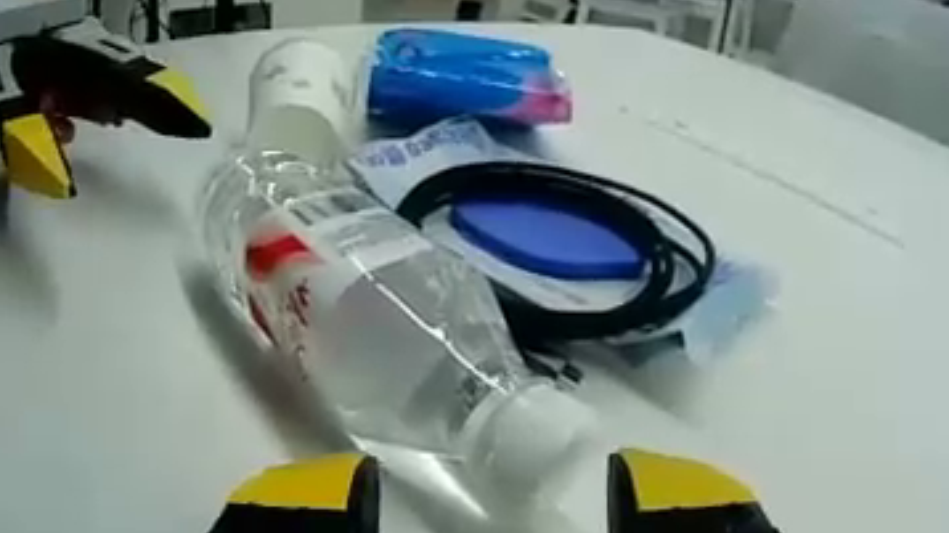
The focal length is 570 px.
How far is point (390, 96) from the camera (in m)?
0.345
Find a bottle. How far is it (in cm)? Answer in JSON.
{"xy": [383, 316], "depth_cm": 14.2}
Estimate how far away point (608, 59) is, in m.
0.767
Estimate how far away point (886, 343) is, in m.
0.225
